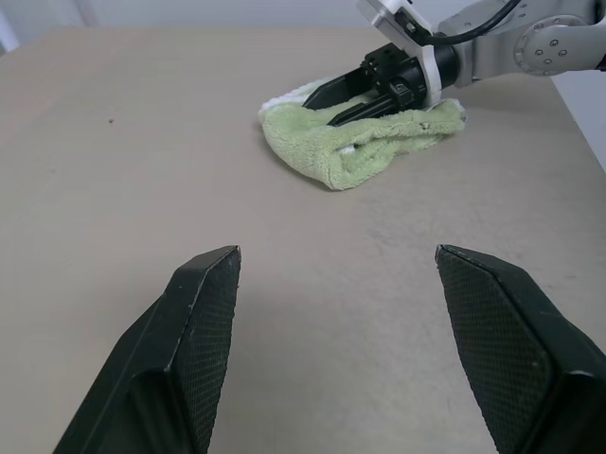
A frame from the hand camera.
Depth to the towel near <351, 150>, please. In m, please. Number only.
0.267

Determine the distance from the towel near <351, 150> to the spot at pixel <103, 128>. In m, please. Number only.
0.261

Compute the depth difference, the spot at pixel <370, 203> minus the spot at pixel <208, 268>. In m, please. Number only.
0.187

Which has the larger distance to the camera, the spot at pixel <190, 274> or the spot at pixel <457, 236>?
spot at pixel <457, 236>

Check the photo: how much farther is the spot at pixel <545, 60> than the spot at pixel <221, 265>, in m? Number only.
0.189

Tell me how far into the scene the spot at pixel <103, 128> sits, measured from the camera. In m, please. Number only.
0.371

